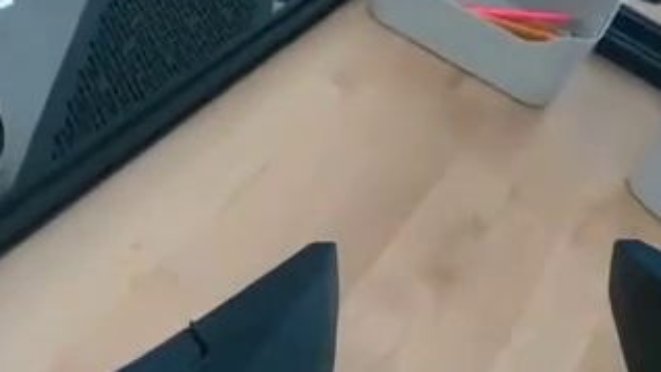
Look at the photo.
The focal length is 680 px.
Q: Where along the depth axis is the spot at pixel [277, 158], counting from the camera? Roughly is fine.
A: 458 mm
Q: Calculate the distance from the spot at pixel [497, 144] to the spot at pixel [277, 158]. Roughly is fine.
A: 171 mm
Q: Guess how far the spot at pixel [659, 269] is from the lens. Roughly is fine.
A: 87 mm
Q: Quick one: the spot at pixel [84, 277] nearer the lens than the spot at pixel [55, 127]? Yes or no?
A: yes
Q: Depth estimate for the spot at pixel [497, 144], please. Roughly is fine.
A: 508 mm
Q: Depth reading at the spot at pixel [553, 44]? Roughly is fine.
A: 494 mm
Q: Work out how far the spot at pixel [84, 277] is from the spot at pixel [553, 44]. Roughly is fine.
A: 358 mm
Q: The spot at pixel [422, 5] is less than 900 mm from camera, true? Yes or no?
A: yes
